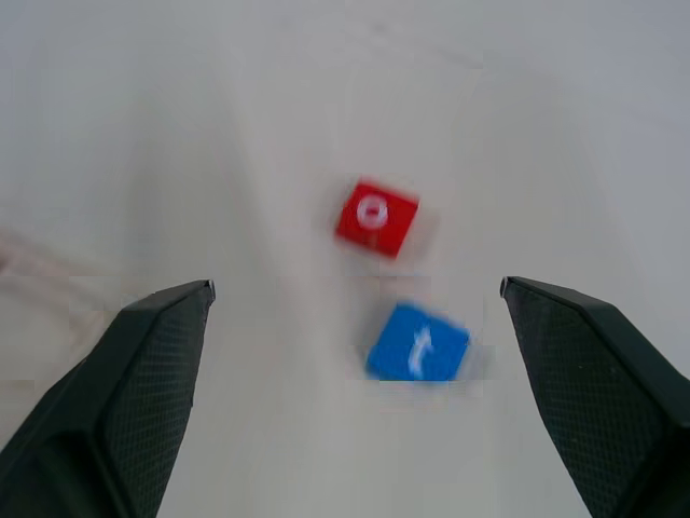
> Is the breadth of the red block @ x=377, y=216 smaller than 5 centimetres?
Yep.
